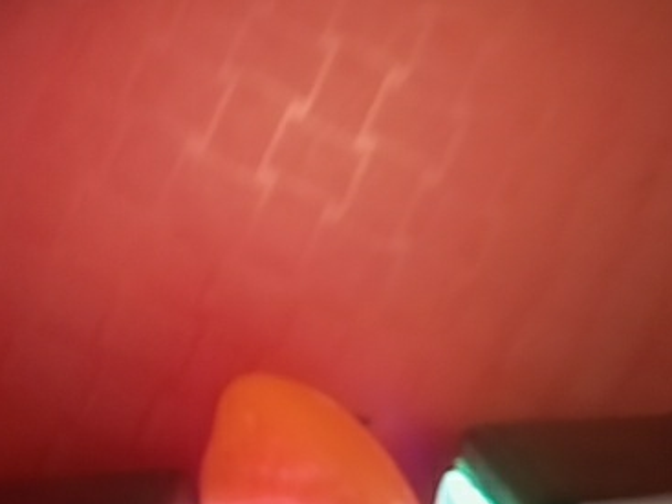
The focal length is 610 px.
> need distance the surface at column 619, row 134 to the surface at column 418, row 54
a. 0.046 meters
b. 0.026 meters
b.
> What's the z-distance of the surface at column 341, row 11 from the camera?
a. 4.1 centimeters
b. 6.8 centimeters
b.
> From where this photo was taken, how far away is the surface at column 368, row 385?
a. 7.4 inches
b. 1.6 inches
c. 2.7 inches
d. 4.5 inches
c.
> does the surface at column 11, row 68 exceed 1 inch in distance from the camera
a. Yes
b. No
a.
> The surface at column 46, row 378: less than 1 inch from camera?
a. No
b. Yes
a.
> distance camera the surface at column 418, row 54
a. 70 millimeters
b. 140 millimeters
a.
